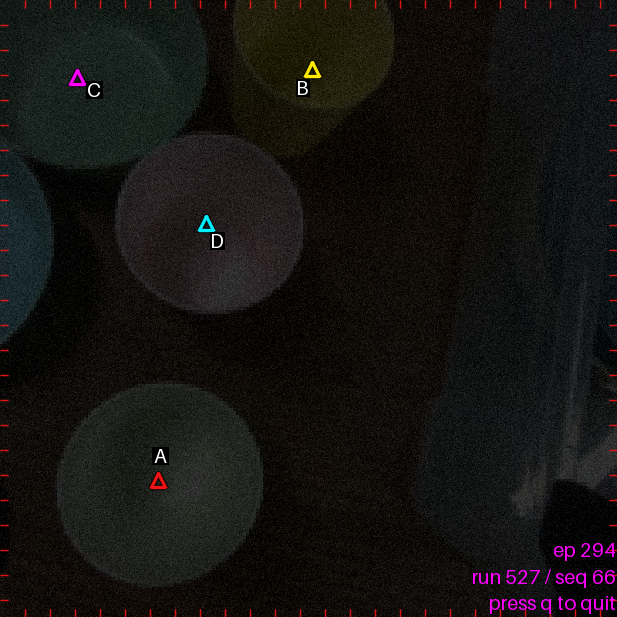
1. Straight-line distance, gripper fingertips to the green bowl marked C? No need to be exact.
11in
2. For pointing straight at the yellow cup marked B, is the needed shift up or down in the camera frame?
Up
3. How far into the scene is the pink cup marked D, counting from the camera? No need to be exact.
12in
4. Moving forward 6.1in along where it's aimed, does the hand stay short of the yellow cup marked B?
Yes
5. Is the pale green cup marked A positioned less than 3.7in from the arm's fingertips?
No
